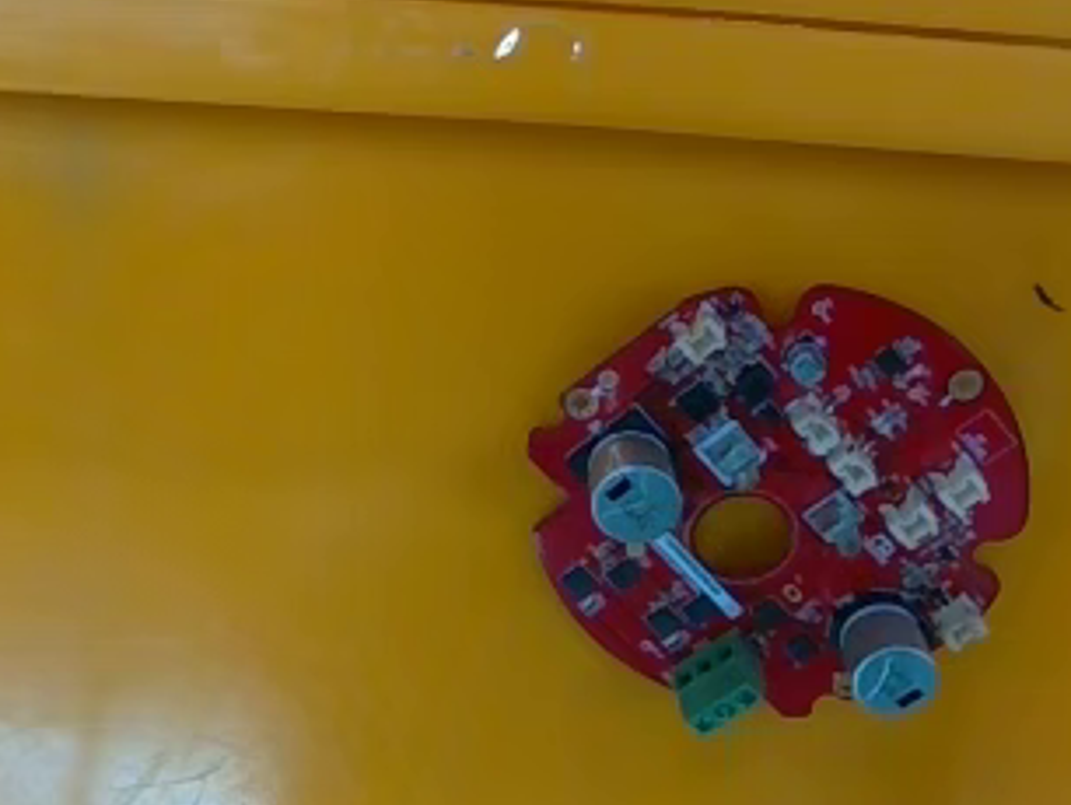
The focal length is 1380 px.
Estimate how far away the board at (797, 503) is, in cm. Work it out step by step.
Actual size ~ 9.2 cm
Endpoints: (538, 527), (1026, 482)
Apparent size = sqrt((1026 - 538)**2 + (527 - 482)**2) = 490 px
Distance from the camera = focal length * actual size / apparent size = 1380 * 9.2 / 490 = 25.9 cm
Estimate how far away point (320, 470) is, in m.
0.27
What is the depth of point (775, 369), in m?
0.25
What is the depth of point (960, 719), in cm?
29.2
